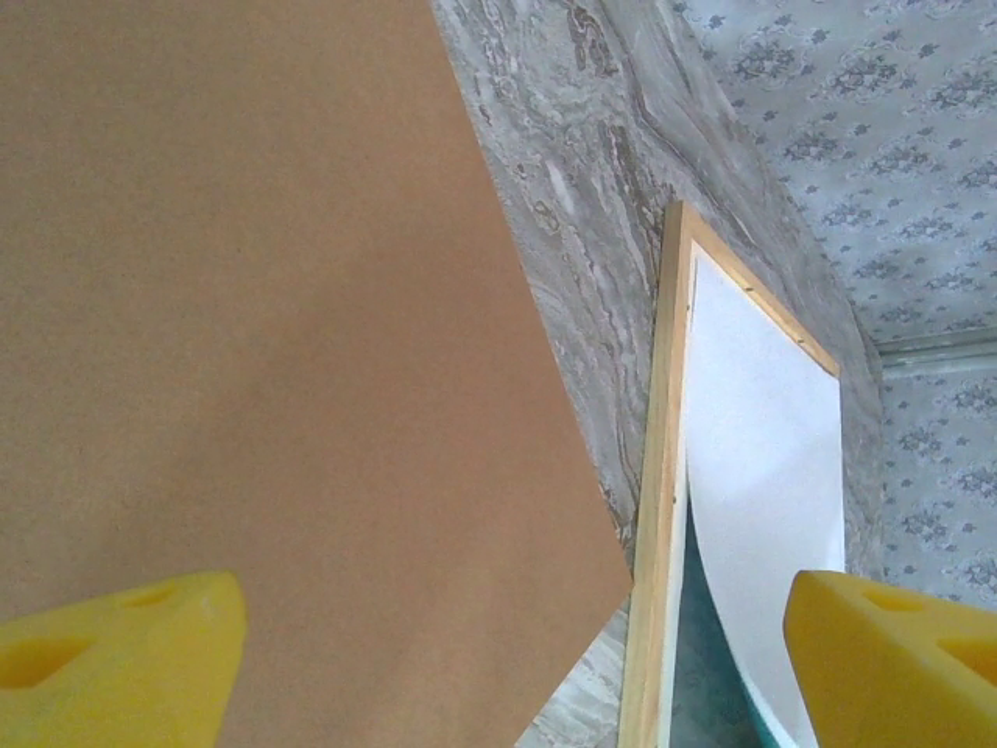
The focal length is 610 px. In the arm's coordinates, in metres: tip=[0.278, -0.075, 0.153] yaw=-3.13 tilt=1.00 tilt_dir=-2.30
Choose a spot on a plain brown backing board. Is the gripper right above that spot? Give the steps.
Plain brown backing board: pixel (282, 374)
Going straight down, the gripper lands at: (188, 559)
Gap right in the image ≈ 0.024 m
Gap up in the image ≈ 0.062 m
Image right, in the arm's axes = (cos(yaw), sin(yaw)) = (cos(-3.13), sin(-3.13)) = (-1.000, -0.012)
Image up, in the arm's axes = (-sin(yaw), cos(yaw)) = (0.012, -1.000)
Move = gap right · image right + gap up · image up = 0.024 · (-1.000, -0.012) + 0.062 · (0.012, -1.000) = (-0.023, -0.062) m
Goal = tip + move = (0.278, -0.075) + (-0.023, -0.062) = (0.255, -0.137) m
Distance to move = √((-0.023)² + (-0.062)²) = 0.066 m
Lined up (within 0.02 m)? 0.066 ≥ 0.02, so no
